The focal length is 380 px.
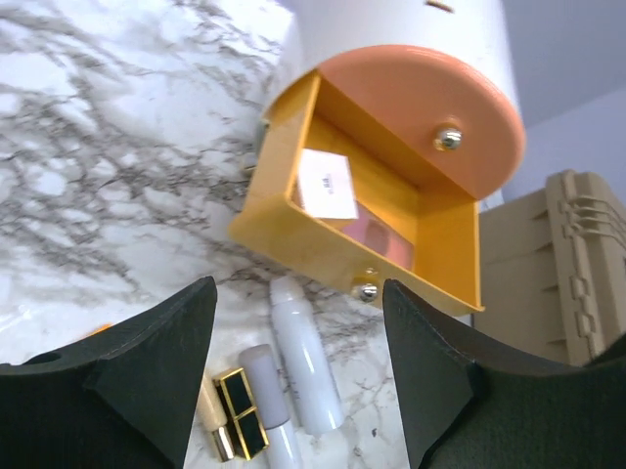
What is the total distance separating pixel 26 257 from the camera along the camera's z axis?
28.5 cm

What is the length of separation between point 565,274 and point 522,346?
120mm

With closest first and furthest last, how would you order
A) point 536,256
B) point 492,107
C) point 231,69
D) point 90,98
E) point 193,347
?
point 193,347 → point 492,107 → point 90,98 → point 231,69 → point 536,256

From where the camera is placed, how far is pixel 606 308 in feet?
1.577

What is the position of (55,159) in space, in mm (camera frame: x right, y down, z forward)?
(-216, -66, 314)

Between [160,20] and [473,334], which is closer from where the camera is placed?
[473,334]

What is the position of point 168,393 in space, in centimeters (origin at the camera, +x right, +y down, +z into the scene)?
(-3.9, 4.1, 10.1)

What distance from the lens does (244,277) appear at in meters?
0.396

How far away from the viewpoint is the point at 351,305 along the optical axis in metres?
0.481

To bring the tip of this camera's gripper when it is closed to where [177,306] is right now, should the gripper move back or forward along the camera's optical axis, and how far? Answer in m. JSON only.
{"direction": "back", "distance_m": 0.038}

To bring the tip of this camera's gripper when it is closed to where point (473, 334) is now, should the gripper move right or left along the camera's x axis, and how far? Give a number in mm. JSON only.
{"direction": "right", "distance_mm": 45}

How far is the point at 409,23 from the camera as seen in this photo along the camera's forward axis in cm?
27.3

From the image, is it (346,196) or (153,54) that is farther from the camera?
(153,54)

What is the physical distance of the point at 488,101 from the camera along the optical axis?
0.280 m

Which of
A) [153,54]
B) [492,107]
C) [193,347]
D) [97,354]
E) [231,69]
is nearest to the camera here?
[97,354]

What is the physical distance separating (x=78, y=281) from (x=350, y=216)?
22.3cm

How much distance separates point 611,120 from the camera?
74.6cm

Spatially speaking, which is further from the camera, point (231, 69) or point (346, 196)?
point (231, 69)

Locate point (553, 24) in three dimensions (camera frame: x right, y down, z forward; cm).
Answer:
(37.7, -34.1, 60.2)

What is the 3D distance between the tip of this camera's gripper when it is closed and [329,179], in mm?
164

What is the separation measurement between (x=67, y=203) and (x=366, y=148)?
0.287 meters

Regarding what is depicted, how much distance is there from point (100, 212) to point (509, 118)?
0.342 m

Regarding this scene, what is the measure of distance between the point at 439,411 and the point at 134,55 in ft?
1.413

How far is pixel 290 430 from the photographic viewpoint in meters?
0.351

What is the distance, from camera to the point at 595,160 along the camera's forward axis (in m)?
0.758

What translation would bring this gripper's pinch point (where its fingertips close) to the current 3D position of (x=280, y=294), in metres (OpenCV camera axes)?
(-0.029, 0.037, 0.237)

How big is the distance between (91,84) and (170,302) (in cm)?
32.7
